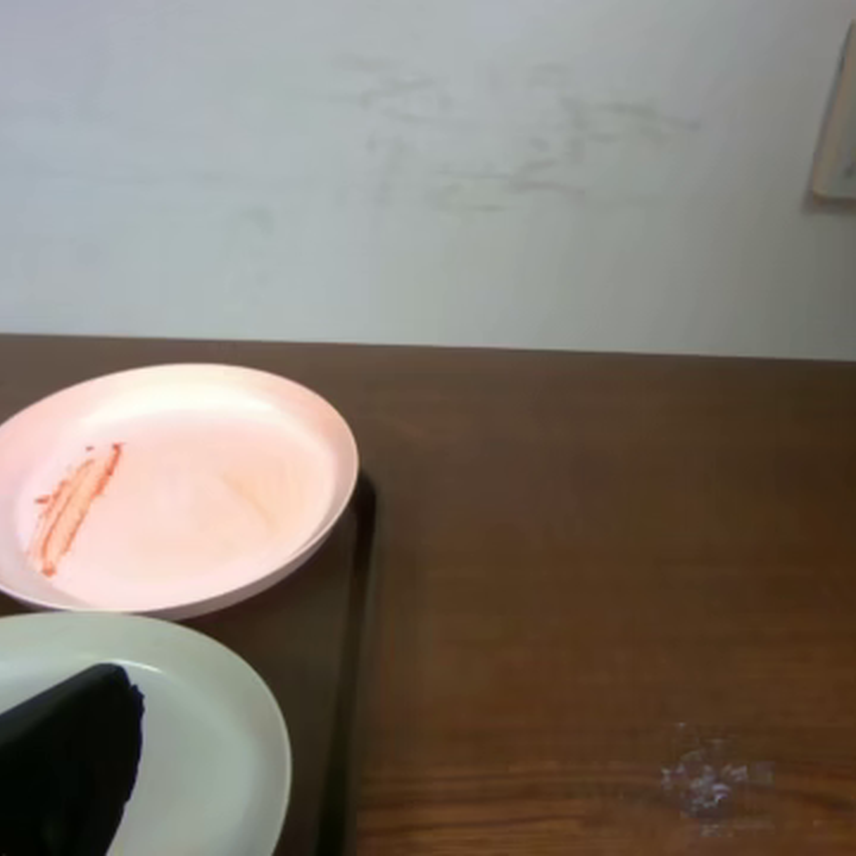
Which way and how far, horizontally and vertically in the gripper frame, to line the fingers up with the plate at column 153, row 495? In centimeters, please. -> You'd move 18.1 cm left and 12.6 cm down.
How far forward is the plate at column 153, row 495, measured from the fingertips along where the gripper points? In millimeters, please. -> That'd be 271 mm.
